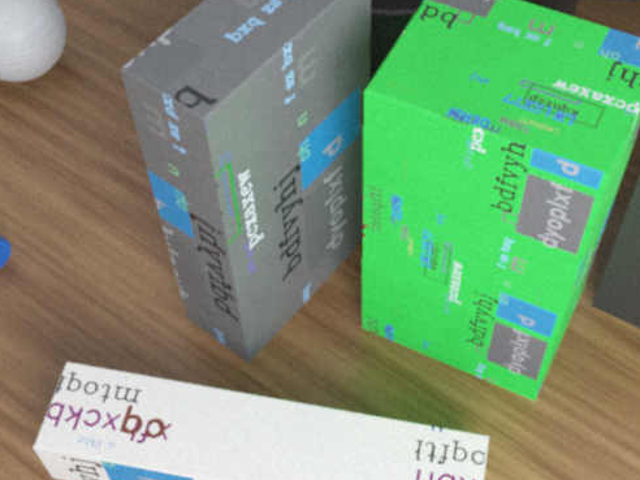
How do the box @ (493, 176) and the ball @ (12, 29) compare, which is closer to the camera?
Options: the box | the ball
the box
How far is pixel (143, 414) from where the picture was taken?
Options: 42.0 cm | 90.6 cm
42.0 cm
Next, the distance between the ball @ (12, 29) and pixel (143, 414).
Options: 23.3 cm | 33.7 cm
23.3 cm
